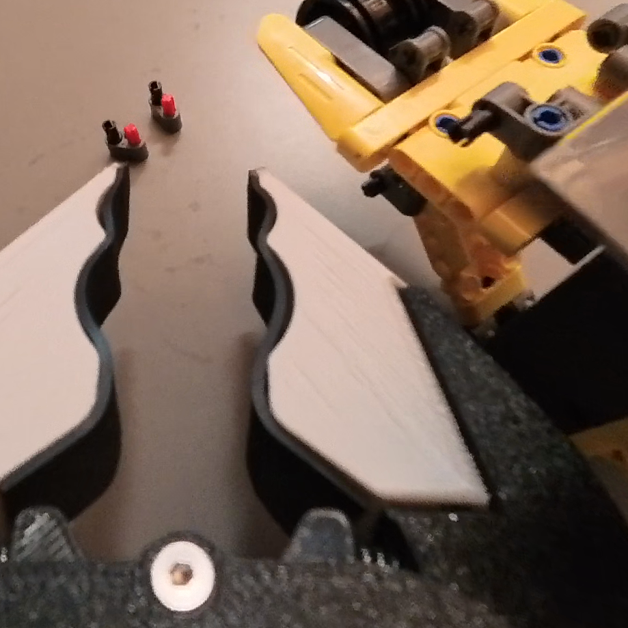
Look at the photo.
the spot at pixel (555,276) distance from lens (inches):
7.6
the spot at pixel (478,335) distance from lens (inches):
6.9
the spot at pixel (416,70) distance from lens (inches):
4.8
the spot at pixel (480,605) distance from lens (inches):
2.5
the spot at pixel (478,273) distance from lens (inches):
6.7
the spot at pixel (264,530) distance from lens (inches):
6.3
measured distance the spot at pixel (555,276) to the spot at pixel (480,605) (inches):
5.9
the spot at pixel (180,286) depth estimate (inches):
7.0
